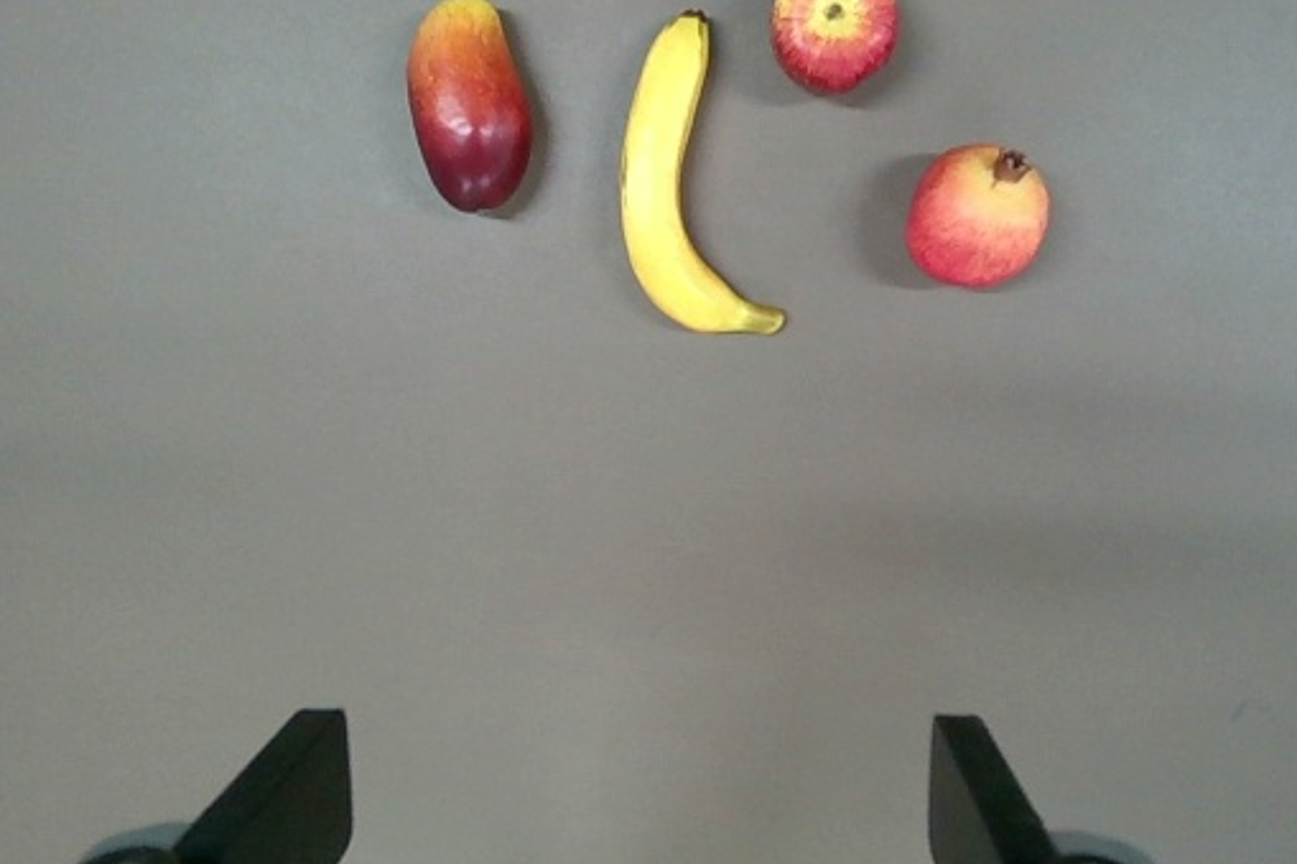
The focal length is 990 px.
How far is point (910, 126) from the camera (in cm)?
59.2
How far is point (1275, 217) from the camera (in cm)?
58.4
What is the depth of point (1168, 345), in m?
0.600
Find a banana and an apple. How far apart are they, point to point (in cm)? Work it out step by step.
Banana: at (679, 281), depth: about 58.1 cm
Apple: at (837, 19), depth: about 52.3 cm
Gap in the image plane: about 15.8 cm
Depth gap = 58.1 - 52.3 = 5.8 cm
Distance = sqrt(gap in the image plane^2 + depth gap^2) = sqrt(15.8^2 + 5.8^2) = 16.8 cm
